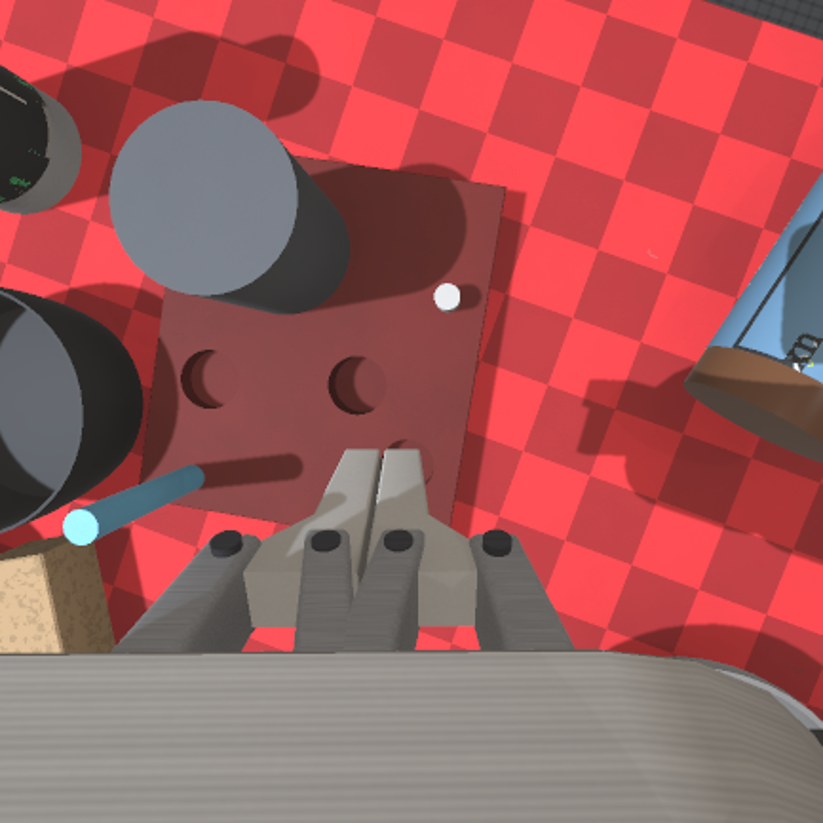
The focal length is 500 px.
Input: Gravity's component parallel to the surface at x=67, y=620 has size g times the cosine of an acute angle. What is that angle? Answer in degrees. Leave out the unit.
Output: 1
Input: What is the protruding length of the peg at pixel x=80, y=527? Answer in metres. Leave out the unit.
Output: 0.06
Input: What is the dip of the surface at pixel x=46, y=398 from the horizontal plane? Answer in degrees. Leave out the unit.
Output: 0
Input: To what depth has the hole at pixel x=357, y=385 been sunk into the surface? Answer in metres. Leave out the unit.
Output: 0.01
